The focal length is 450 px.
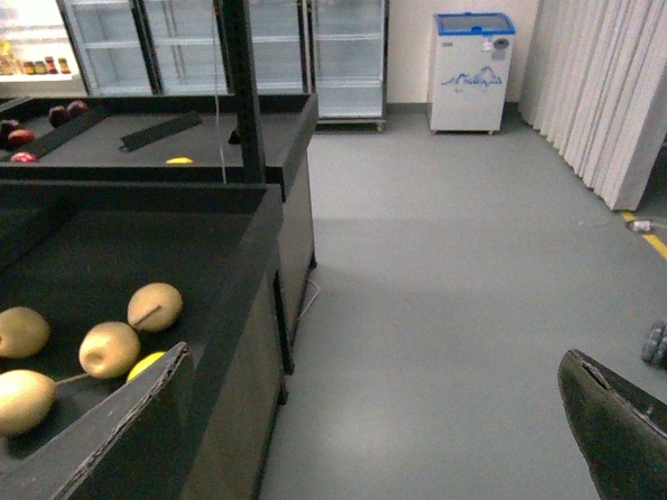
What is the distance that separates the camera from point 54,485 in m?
0.06

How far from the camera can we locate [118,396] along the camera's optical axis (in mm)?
80

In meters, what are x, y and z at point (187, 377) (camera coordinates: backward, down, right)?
(-0.097, 0.028, -0.032)

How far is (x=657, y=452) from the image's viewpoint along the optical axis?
0.07 meters

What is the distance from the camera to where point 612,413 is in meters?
0.08

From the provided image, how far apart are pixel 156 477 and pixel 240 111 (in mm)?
969

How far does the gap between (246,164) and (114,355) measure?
516 millimetres

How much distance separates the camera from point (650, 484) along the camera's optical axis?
0.07 m

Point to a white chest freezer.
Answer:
(470, 57)

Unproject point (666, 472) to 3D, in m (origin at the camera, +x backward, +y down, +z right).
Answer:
(-0.070, 0.036, 0.054)

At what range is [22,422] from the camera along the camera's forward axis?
57.4 centimetres

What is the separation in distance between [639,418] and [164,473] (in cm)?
8.8

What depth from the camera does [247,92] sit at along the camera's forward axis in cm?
95.9

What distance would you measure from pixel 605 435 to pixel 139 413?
0.09m

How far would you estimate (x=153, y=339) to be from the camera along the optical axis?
722 mm
